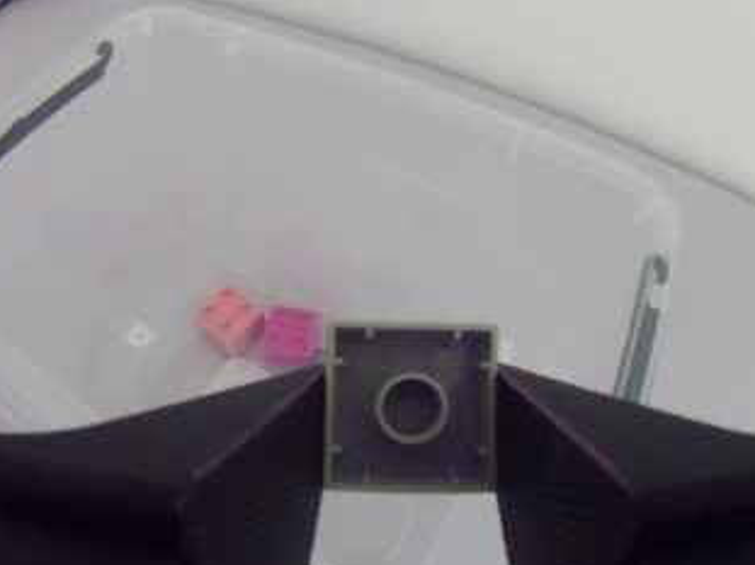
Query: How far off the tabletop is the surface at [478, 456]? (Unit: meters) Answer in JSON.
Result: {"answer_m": 0.218}
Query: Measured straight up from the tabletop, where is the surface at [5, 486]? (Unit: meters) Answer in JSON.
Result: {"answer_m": 0.269}
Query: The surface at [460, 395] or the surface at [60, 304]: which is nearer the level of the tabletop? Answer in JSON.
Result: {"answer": "surface at [60, 304]"}
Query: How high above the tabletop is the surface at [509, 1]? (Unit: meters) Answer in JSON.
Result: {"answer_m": 0.094}
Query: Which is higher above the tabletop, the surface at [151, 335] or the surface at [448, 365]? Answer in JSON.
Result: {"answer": "surface at [448, 365]"}
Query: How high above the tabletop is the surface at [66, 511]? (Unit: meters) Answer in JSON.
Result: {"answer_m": 0.269}
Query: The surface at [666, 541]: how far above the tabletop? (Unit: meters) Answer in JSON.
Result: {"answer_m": 0.270}
